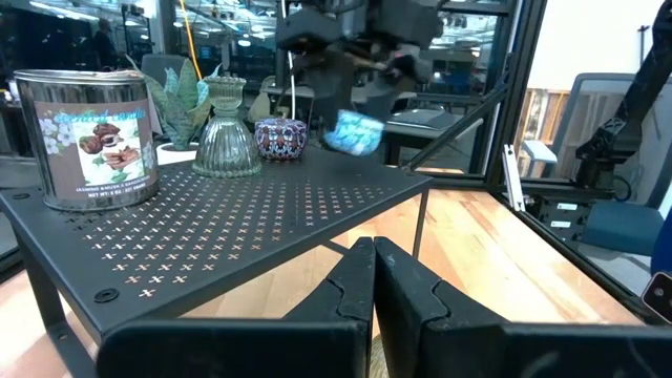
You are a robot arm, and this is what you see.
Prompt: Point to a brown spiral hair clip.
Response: I don't see the brown spiral hair clip anywhere in the frame.

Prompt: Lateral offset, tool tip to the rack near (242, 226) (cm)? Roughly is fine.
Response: About 8cm left, I think.

